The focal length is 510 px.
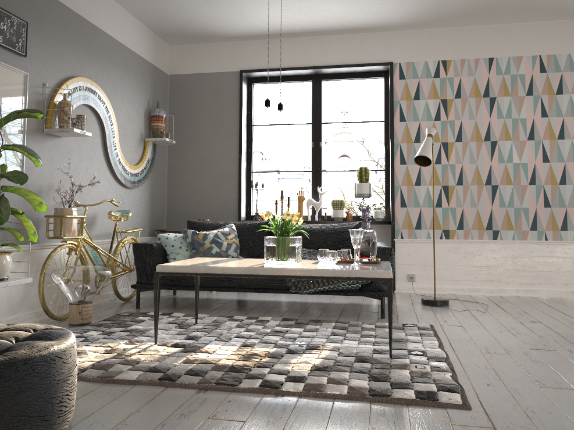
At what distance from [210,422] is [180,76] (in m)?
5.10

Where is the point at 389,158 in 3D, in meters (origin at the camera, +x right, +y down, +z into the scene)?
(1.22, -0.66, 6.05)

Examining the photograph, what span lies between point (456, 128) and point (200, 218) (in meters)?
3.17

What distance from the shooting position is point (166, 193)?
20.9 feet

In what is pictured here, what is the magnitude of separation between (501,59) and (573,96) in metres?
0.85

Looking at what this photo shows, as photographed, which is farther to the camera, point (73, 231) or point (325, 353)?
point (73, 231)

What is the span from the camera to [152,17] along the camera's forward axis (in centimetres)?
549

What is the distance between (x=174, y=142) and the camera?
19.5 ft

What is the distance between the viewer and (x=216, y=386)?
8.06 feet

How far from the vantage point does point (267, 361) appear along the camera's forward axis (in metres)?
2.86

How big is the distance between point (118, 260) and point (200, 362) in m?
2.32

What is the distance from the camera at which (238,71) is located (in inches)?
245

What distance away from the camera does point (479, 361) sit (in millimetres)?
2970

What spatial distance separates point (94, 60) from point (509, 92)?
14.3ft

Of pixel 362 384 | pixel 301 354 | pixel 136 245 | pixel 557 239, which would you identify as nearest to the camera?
pixel 362 384

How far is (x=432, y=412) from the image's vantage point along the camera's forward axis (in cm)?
219

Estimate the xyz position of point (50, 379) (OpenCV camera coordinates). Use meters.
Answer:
(-0.82, 0.57, 1.81)

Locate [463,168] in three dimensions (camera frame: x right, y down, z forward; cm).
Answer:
(196, -52, 571)

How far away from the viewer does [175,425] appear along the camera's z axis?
203 centimetres

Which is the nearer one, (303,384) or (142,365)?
(303,384)

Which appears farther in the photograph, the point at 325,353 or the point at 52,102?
the point at 52,102

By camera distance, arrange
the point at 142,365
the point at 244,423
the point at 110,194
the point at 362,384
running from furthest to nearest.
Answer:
the point at 110,194, the point at 142,365, the point at 362,384, the point at 244,423

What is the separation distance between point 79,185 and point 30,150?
86 centimetres
